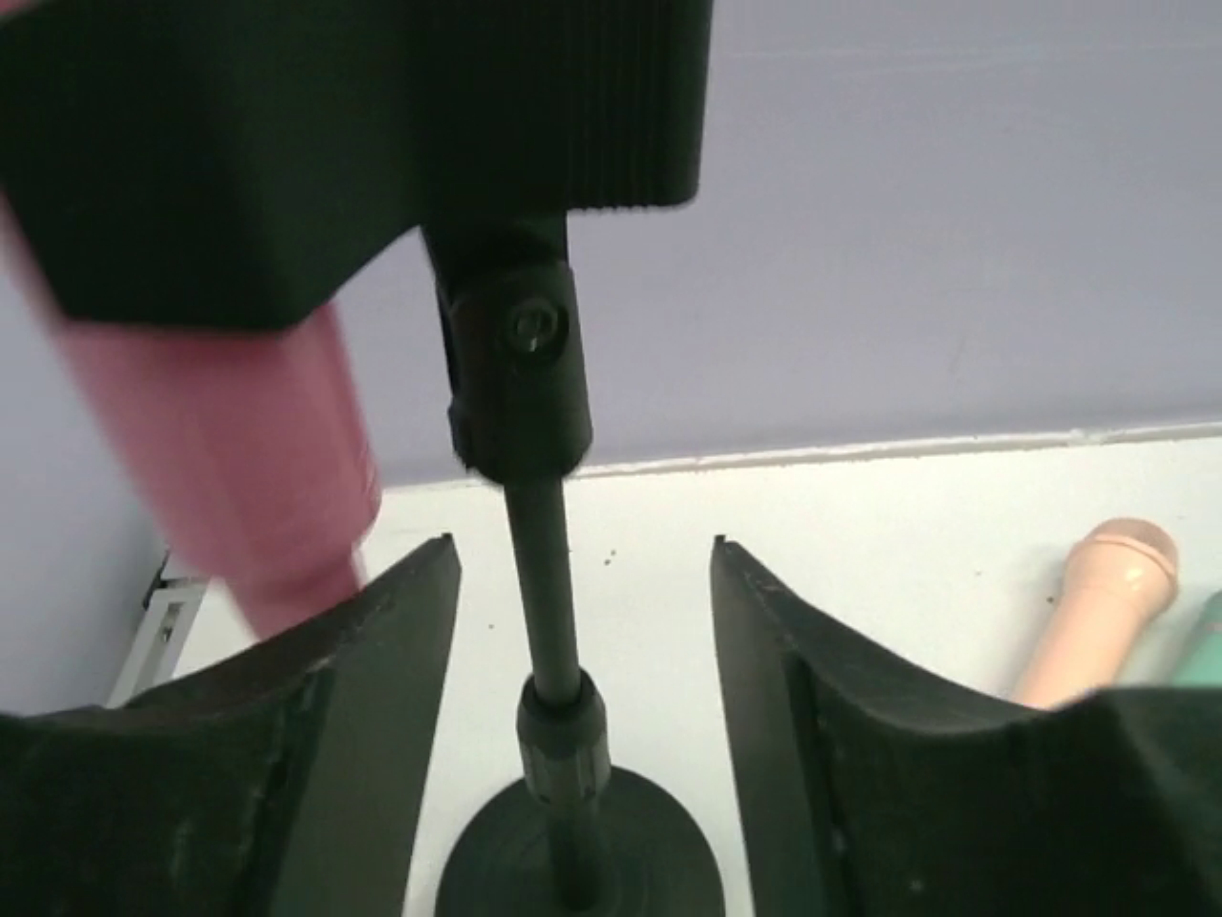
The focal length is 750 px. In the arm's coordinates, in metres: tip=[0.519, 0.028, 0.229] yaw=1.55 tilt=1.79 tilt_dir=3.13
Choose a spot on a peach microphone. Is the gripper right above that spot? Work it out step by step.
Peach microphone: pixel (1117, 583)
Going straight down, the gripper lands at: (584, 561)
Error right in the picture ≈ 0.248 m
Error up in the picture ≈ 0.143 m (measured in the arm's xy plane; from this camera angle, the point appears below the landing spot)
Picture right, in the arm's axes = (cos(yaw), sin(yaw)) = (cos(1.55), sin(1.55)) = (0.021, 1.000)
Picture up, in the arm's axes = (-sin(yaw), cos(yaw)) = (-1.000, 0.021)
Move = error right × picture right + error up × picture up = 0.248 × (0.021, 1.000) + 0.143 × (-1.000, 0.021) = (-0.138, 0.251) m
Target = tip + move = (0.519, 0.028) + (-0.138, 0.251) = (0.381, 0.279) m
Length of the move = √((-0.138)² + 0.251²) = 0.286 m
Lined up (within 0.02 m)? 0.286 ≥ 0.02, so no
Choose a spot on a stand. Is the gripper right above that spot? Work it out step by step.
Stand: pixel (583, 839)
Going straight down, the gripper lands at: (584, 561)
Error right in the picture ≈ -0.004 m
Error up in the picture ≈ 0.008 m (measured in the arm's xy plane; from this camera angle, the point appears below the landing spot)
Picture right, in the arm's axes = (cos(yaw), sin(yaw)) = (cos(1.55), sin(1.55)) = (0.021, 1.000)
Picture up, in the arm's axes = (-sin(yaw), cos(yaw)) = (-1.000, 0.021)
Move = error right × picture right + error up × picture up = -0.004 × (0.021, 1.000) + 0.008 × (-1.000, 0.021) = (-0.008, -0.004) m
Target = tip + move = (0.519, 0.028) + (-0.008, -0.004) = (0.511, 0.024) m
Length of the move = √((-0.008)² + (-0.004)²) = 0.009 m
Lined up (within 0.02 m)? 0.009 < 0.02, so yes
